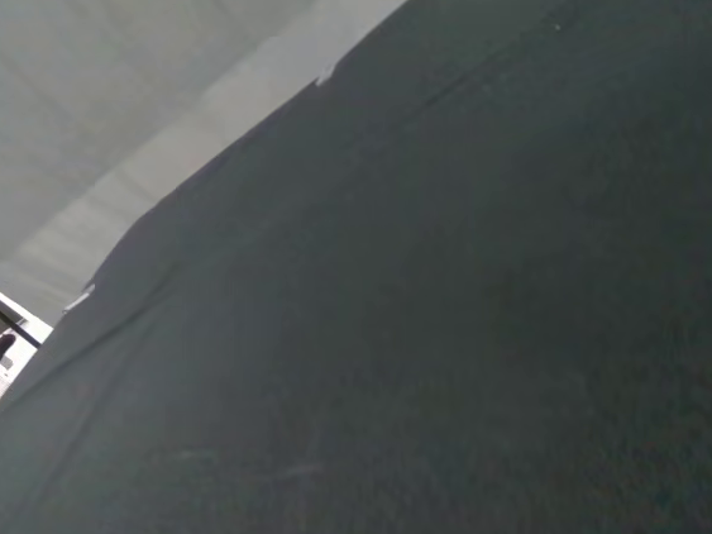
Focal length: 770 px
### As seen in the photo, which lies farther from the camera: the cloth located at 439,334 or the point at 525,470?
The cloth located at 439,334.

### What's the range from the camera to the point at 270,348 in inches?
Approx. 14.2 in.

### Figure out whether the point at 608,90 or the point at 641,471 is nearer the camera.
The point at 641,471.

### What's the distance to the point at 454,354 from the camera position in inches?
Approx. 9.9 in.

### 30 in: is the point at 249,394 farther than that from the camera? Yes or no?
No.

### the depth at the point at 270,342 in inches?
Approx. 14.4 in.

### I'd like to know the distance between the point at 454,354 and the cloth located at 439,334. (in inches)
Approx. 0.6 in.

